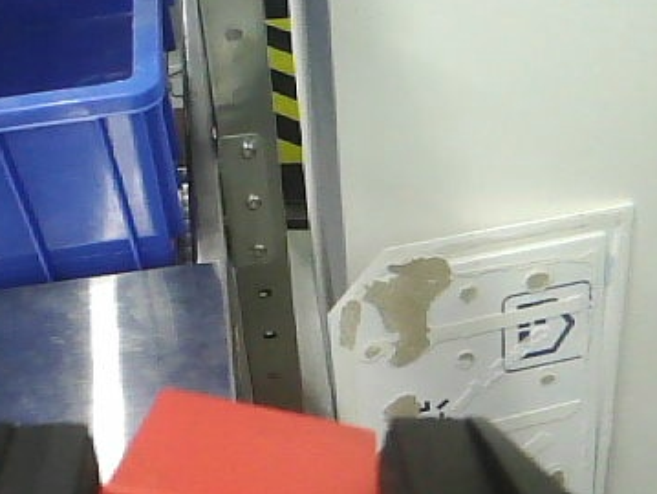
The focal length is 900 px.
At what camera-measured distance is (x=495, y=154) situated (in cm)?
90.4

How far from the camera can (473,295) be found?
954 millimetres

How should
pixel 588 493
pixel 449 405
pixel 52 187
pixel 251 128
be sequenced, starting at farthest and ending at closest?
pixel 588 493 → pixel 449 405 → pixel 251 128 → pixel 52 187

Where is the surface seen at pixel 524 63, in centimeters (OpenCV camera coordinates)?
(17.8, -17.0, 85.5)

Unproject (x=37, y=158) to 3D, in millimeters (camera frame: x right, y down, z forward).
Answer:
(-192, -60, 589)

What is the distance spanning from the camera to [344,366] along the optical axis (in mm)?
965

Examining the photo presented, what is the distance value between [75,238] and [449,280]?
426 millimetres

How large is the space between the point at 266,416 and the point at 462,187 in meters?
0.824

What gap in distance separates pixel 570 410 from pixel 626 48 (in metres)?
0.423

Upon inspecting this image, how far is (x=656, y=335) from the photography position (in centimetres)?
104.5

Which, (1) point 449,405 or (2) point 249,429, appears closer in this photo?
(2) point 249,429

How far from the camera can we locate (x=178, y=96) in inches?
31.57

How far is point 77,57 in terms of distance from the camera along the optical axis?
0.921 metres

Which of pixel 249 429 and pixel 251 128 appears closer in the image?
pixel 249 429

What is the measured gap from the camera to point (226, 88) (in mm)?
731

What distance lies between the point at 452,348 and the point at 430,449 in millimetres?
896

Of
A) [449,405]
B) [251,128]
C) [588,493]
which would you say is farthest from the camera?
[588,493]

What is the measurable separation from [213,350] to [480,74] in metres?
0.424

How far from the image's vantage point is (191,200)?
721 mm

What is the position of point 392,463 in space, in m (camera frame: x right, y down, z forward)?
(0.007, 0.023, 0.099)

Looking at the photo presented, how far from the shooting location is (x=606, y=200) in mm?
942

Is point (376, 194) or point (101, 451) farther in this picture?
point (376, 194)

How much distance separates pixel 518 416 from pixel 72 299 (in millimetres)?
605
